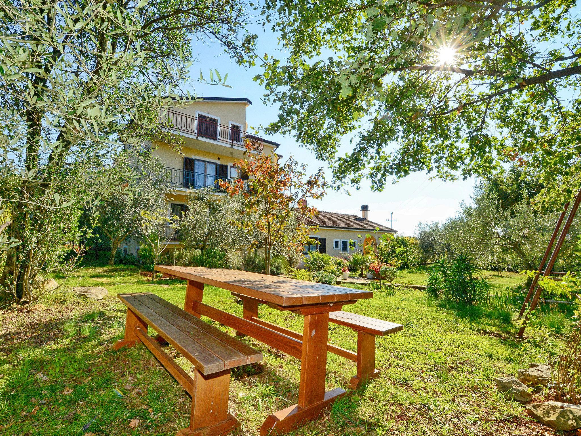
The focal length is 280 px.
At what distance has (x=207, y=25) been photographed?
6.63 meters

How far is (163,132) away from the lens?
24.0 ft

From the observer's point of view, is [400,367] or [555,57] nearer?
[400,367]

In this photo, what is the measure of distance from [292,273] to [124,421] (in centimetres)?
988

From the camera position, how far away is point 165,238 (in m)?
14.6

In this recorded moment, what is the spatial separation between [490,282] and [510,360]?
1065 cm

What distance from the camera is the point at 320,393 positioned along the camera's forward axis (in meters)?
2.47

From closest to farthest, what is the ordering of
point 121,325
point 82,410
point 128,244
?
point 82,410, point 121,325, point 128,244

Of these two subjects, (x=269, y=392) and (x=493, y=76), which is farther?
(x=493, y=76)

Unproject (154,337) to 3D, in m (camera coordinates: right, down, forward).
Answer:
(-1.98, 1.74, 4.07)

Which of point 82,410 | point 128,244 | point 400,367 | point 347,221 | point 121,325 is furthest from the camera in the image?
point 347,221

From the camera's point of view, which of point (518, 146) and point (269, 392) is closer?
point (269, 392)

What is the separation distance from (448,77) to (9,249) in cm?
942

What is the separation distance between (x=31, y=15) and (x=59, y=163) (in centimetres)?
310

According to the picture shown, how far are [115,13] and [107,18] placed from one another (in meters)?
2.00

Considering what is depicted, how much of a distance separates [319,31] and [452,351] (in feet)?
21.5

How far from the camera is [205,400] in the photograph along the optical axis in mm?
2068

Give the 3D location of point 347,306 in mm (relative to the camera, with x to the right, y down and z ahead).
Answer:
(1394, 2169, 6828)

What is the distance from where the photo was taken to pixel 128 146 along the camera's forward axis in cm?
935

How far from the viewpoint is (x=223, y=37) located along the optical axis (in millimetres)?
6582

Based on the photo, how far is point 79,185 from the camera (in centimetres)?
459

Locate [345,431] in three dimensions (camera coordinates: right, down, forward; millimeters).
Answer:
(431, 1688, 2211)

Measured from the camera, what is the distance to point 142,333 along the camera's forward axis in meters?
3.48
